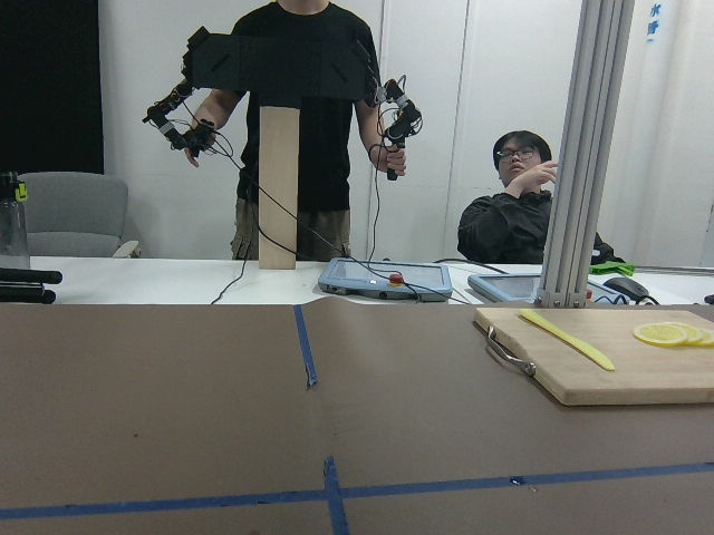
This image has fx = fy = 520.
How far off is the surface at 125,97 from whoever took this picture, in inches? 91.6 inches.
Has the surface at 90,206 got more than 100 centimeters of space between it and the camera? Yes.
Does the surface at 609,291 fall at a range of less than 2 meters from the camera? Yes.
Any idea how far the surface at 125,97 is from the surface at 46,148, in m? 0.403 meters.
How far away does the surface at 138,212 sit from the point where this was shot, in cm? 247.3 centimeters.
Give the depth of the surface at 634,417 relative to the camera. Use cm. 47.5 centimeters.
